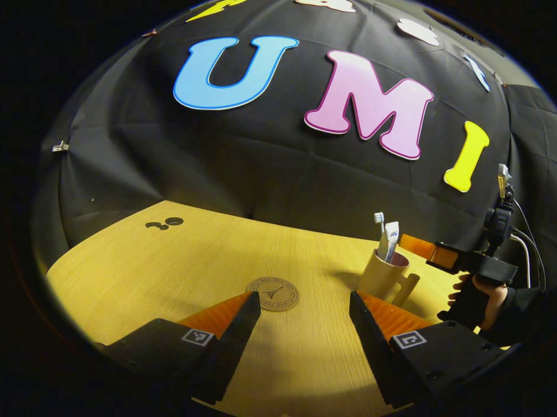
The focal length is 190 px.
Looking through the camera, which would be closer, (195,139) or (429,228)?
(195,139)

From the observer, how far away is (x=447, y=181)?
1.375 feet

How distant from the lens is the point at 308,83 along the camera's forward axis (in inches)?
14.22

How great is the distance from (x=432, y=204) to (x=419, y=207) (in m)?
0.061

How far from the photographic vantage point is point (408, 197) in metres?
0.468

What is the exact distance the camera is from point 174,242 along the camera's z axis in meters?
0.358

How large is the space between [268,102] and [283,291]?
1.529ft

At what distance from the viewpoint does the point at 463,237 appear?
50.1 centimetres

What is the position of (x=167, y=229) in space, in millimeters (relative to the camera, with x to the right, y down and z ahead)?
(-275, 55, 399)

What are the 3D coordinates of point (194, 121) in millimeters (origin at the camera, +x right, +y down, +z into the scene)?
(-237, -263, 414)

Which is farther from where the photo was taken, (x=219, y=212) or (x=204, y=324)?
(x=219, y=212)

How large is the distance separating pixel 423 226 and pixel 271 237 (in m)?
0.530

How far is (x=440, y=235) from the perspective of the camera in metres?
0.517

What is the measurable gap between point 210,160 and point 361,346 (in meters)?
0.560

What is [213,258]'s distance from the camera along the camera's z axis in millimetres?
341

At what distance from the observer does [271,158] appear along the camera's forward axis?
0.459 meters

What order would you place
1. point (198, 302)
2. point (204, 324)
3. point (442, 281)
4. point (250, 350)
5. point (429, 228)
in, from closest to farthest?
point (204, 324) < point (250, 350) < point (198, 302) < point (442, 281) < point (429, 228)

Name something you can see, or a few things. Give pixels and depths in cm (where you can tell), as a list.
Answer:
- round brown coaster (272, 293): 27.6 cm
- yellow wooden desktop (169, 272): 26.7 cm
- beige handled cup (383, 277): 25.0 cm
- white toothbrush (379, 219)
